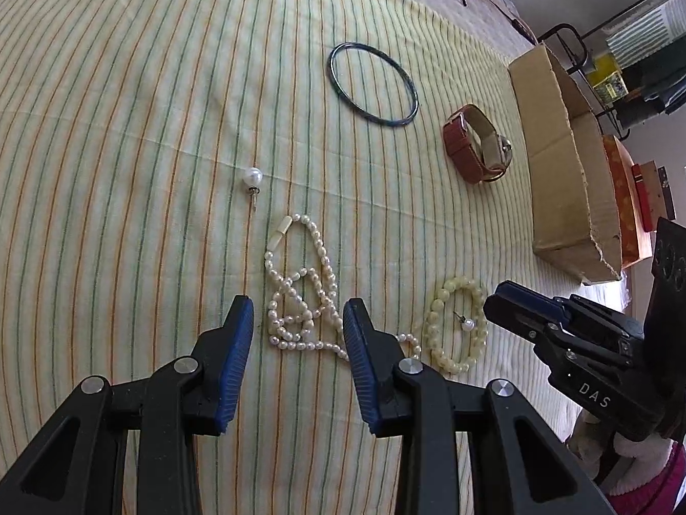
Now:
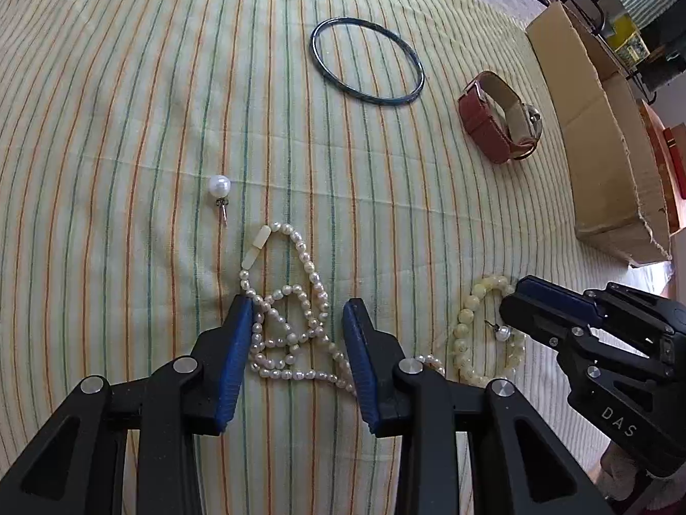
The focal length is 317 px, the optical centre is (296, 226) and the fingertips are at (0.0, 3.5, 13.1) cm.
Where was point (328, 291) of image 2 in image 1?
[335, 273]
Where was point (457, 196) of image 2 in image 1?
[437, 206]
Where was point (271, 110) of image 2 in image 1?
[295, 117]
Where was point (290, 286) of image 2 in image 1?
[306, 269]
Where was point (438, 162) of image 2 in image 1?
[424, 177]
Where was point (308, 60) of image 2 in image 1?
[326, 78]
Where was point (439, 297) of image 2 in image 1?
[418, 288]
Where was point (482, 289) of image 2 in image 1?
[452, 285]
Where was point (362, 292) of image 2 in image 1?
[360, 278]
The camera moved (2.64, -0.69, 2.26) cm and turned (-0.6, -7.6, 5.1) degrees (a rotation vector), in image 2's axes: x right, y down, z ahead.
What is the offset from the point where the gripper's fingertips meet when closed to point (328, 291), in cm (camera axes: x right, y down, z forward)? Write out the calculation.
Match in image 1: (335, 273)
Lens distortion: small
Corrected for the turn = (335, 273) rotated by (0.6, 7.6, -5.1) degrees = (383, 265)
Parallax in x = 383 - 328 = 55 px
Pixels from centre = 383 - 296 = 87 px
Depth = (focal length * move right - pixels from centre * move ahead) / parallax = (317 * 2.64 - 87 * 2.26) / 55 = (836.88 - 196.62) / 55 = 640.26 / 55 = 11.6 cm
Right of the camera = (x - centre x) * depth / focal length = (328 - 296) * 11.6 / 317 = 1.2 cm
Down from the camera = (y - centre y) * depth / focal length = (291 - 226) * 11.6 / 317 = 2.4 cm
Offset = (right, down, depth) - fingertips = (1.2, 2.4, 11.6) - (0.0, 3.5, 13.1) = (1.2, -1.1, -1.5) cm
If I closed now, would that point be between the fingertips? maybe
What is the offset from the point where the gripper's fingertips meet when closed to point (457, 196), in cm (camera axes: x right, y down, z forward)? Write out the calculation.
Match in image 1: (437, 206)
Lens distortion: too large to triangulate
Depth by eye ≈ 14.5 cm
Right of the camera ≈ 8.2 cm
Down from the camera ≈ -1.5 cm
Offset = (right, down, depth) - fingertips = (8.2, -1.5, 14.5) - (0.0, 3.5, 13.1) = (8.2, -5.0, 1.4) cm
If I closed now, would that point be between the fingertips? no
